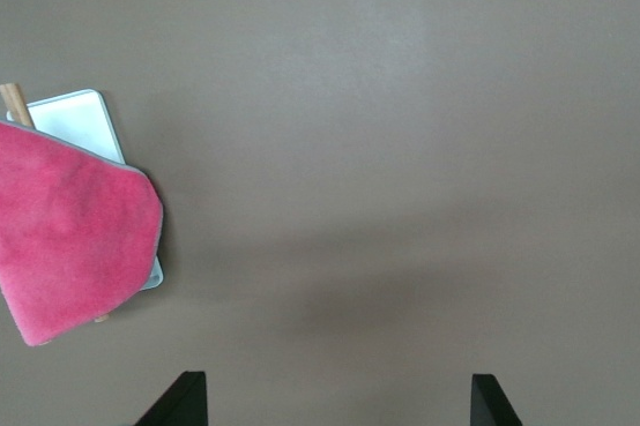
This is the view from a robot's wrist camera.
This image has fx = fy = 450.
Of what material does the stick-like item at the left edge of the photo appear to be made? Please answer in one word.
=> Wood
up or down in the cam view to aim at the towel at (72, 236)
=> Up from the camera's view.
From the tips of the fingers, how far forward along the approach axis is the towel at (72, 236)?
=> 11.1 in or so.
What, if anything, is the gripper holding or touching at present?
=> Nothing visible
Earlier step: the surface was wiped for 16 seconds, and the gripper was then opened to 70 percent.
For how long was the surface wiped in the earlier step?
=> The surface was wiped for 16 seconds.
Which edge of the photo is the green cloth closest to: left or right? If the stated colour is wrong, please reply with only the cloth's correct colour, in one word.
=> Pink
